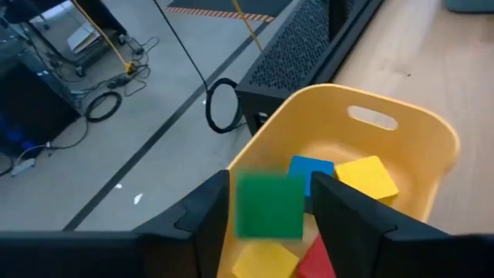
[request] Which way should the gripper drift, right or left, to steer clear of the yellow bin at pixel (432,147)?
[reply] left
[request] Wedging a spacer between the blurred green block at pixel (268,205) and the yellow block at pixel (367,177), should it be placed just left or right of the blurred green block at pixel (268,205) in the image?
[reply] right
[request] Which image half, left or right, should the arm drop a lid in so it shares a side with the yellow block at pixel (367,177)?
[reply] right
